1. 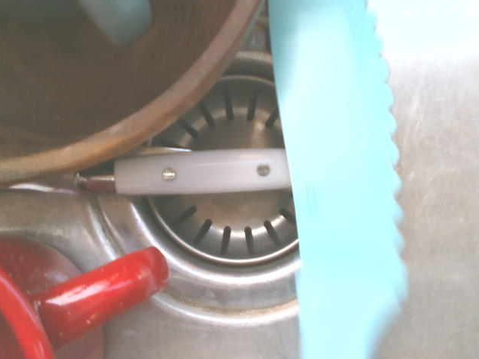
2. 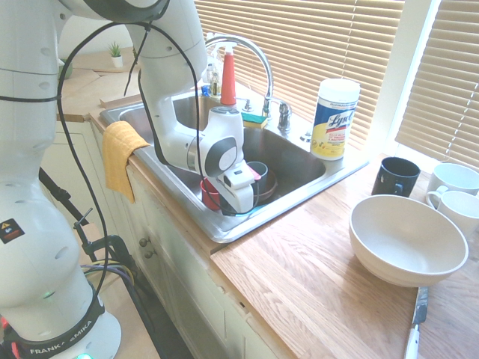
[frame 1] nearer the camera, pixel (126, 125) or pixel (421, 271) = pixel (126, 125)
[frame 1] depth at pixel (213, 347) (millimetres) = 184
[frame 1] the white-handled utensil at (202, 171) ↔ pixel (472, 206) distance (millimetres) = 112
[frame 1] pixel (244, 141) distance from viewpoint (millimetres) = 195
